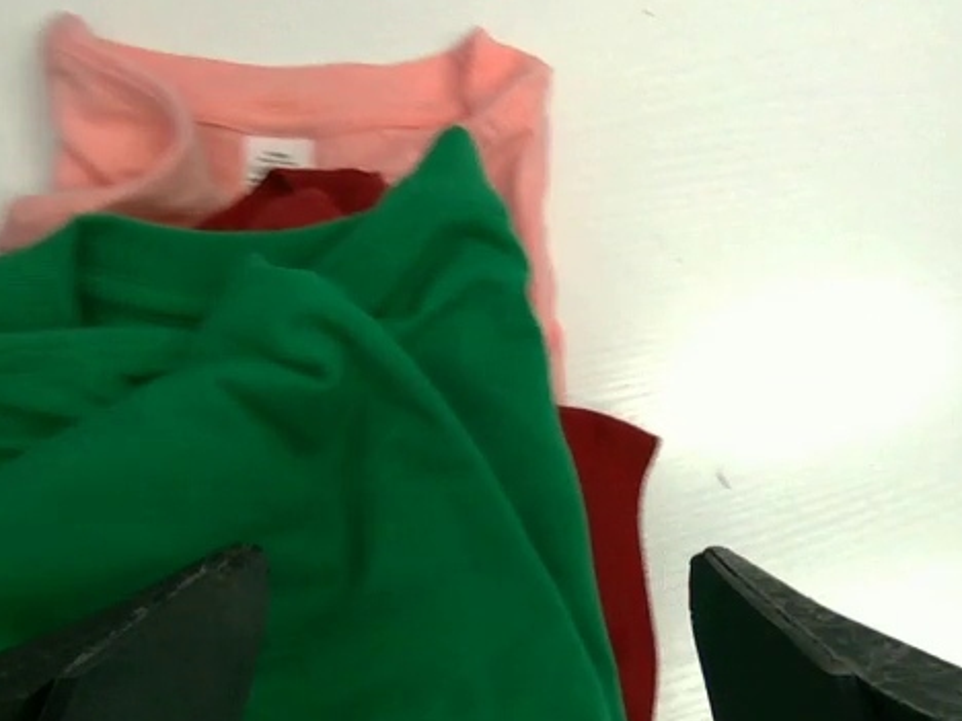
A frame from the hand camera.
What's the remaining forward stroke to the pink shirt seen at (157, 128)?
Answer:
17.5 cm
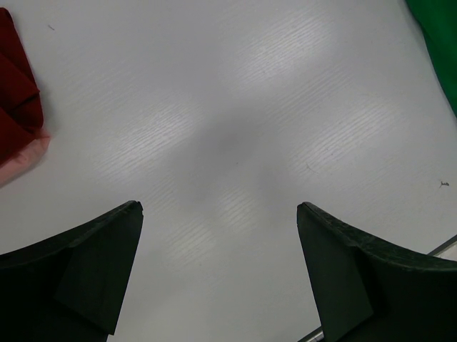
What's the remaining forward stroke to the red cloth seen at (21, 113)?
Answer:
12.4 cm
